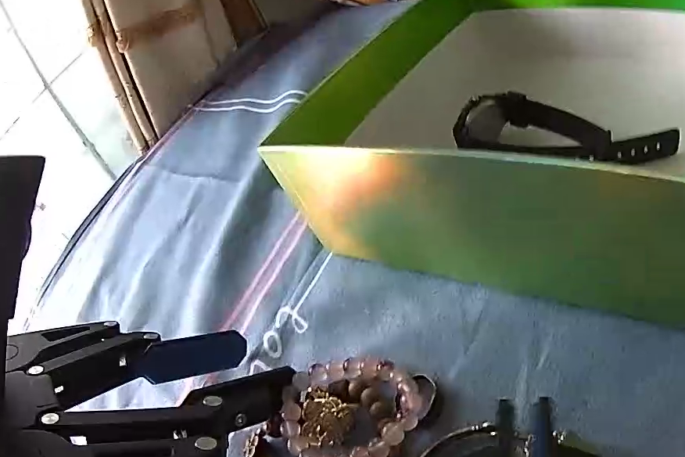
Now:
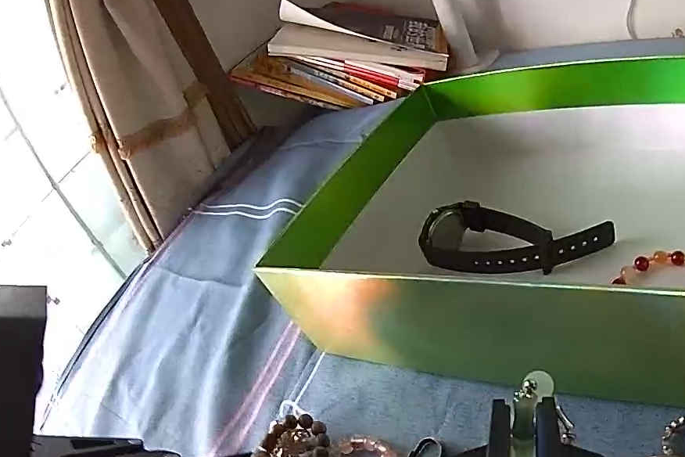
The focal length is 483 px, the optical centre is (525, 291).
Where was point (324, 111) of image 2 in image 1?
[341, 7]
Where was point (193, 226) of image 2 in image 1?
[192, 123]
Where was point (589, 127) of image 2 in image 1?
[647, 33]
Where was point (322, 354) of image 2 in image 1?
[329, 254]
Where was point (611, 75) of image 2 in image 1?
out of view
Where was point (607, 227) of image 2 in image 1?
[672, 134]
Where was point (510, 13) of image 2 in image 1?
out of view
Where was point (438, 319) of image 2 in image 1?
[487, 211]
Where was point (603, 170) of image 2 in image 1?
[660, 79]
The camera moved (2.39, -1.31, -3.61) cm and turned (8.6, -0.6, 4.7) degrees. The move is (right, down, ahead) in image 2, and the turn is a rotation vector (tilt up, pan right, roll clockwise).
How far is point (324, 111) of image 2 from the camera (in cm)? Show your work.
In image 1: (341, 7)
Lens distortion: too large to triangulate
Depth by eye ≈ 58.3 cm
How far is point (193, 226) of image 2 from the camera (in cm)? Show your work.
In image 1: (192, 123)
Lens distortion: too large to triangulate
Depth by eye ≈ 48.4 cm
